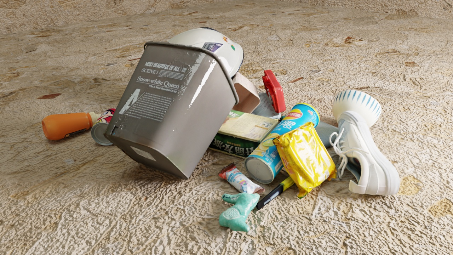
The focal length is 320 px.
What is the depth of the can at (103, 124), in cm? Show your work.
Edges: (108, 109), (106, 145)
Actual size across the line of sight: about 9.5 cm
Apparent size = sqrt((108 - 106)^2 + (145 - 109)^2) = 36 px
Depth = focal length * actual size / apparent size = 320 * 9.5 / 36 = 84.4 cm
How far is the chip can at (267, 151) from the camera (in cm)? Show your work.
Edges: (314, 108), (251, 177)
Actual size across the line of sight: about 20.2 cm
Apparent size = sqrt((314 - 251)^2 + (177 - 108)^2) = 93 px
Depth = focal length * actual size / apparent size = 320 * 20.2 / 93 = 69.5 cm
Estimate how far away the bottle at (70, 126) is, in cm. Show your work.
Edges: (41, 121), (98, 117)
Actual size across the line of sight: about 15.1 cm
Apparent size = sqrt((98 - 41)^2 + (121 - 117)^2) = 57 px
Depth = focal length * actual size / apparent size = 320 * 15.1 / 57 = 84.8 cm
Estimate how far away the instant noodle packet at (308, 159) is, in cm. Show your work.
Edges: (292, 130), (318, 185)
Actual size across the line of sight: about 12.0 cm
Apparent size = sqrt((318 - 292)^2 + (185 - 130)^2) = 61 px
Depth = focal length * actual size / apparent size = 320 * 12.0 / 61 = 63.0 cm
